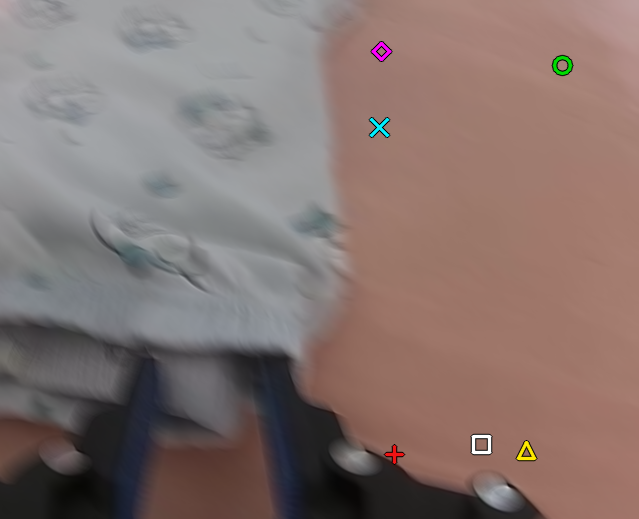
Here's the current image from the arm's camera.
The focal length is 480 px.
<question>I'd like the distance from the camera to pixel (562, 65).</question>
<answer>roughly 283mm</answer>
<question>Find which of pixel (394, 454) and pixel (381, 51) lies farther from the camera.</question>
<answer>pixel (381, 51)</answer>
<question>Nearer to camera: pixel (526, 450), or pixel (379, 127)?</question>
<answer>pixel (526, 450)</answer>
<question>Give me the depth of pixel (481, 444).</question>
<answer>roughly 147mm</answer>
